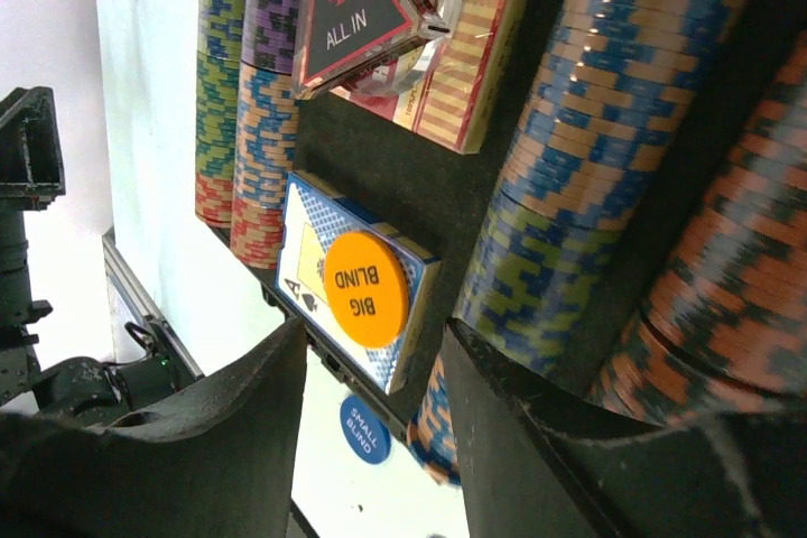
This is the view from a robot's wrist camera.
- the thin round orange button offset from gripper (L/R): left: 0.5 centimeters
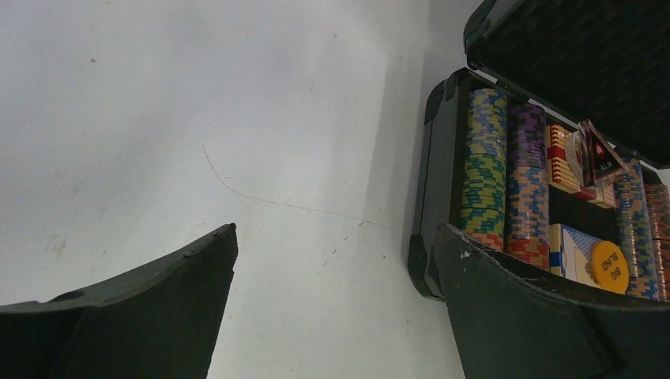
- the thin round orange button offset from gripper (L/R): right: 25.2 centimeters
